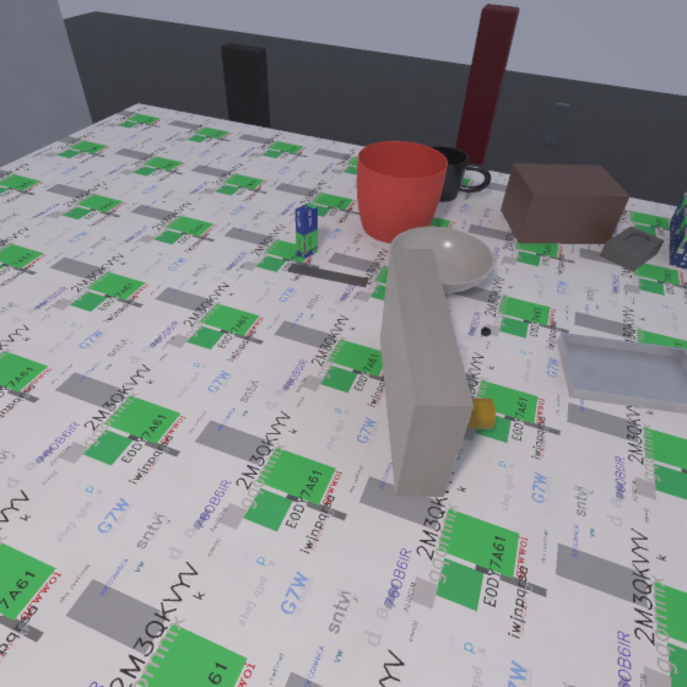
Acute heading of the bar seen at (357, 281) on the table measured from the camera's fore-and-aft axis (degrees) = 76
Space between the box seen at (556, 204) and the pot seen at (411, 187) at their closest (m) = 0.111
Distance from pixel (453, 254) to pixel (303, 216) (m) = 0.198
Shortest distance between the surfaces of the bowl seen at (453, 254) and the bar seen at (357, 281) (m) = 0.035
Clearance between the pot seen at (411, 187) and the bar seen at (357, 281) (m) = 0.088
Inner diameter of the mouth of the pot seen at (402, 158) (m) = 0.113
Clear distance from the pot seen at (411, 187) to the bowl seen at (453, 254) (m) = 0.011
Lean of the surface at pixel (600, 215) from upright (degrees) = 0
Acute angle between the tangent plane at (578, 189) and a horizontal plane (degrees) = 2
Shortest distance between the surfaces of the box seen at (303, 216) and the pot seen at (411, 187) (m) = 0.072
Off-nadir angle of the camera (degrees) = 47
